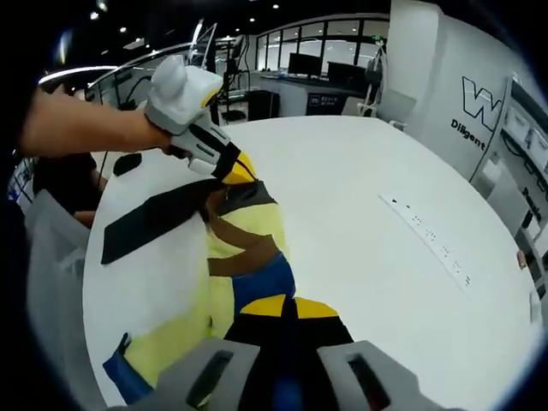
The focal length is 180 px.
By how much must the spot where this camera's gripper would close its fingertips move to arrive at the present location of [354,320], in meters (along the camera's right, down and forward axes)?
(0.064, 0.061, 0.036)

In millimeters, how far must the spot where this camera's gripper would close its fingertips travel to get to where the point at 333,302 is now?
79

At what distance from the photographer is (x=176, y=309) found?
15.7 cm

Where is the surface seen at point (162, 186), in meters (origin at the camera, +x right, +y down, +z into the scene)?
(-0.242, -0.056, 0.295)

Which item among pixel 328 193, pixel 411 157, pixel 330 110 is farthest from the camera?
pixel 330 110

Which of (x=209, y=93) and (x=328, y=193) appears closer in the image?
(x=209, y=93)

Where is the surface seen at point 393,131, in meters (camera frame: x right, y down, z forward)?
(0.502, -0.386, 0.664)

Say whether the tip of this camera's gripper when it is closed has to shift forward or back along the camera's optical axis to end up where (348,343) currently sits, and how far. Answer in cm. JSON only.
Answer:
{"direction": "back", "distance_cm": 6.8}

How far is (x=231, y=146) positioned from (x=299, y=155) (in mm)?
197

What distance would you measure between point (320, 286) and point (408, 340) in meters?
0.139

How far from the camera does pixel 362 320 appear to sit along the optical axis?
0.163 m

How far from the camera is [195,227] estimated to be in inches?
9.35

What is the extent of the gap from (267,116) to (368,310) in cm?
252.4

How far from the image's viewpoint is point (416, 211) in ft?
0.965

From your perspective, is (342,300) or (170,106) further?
(342,300)

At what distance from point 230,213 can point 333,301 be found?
165 mm

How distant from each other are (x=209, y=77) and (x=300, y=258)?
234 mm

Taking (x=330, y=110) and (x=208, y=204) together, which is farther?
(x=330, y=110)

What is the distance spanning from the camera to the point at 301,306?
96 mm

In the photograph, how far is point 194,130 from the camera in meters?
0.189

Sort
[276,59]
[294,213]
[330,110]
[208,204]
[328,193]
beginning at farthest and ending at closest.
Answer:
[276,59], [330,110], [328,193], [294,213], [208,204]

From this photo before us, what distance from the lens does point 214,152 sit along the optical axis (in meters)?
0.202

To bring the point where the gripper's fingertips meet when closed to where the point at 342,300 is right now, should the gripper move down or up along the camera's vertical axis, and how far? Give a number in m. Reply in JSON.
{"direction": "down", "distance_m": 0.042}

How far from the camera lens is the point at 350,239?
0.241 metres

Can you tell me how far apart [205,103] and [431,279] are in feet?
1.223

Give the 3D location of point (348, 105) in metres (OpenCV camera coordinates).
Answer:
(0.799, -1.364, 1.867)

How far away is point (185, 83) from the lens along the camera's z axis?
0.121 meters
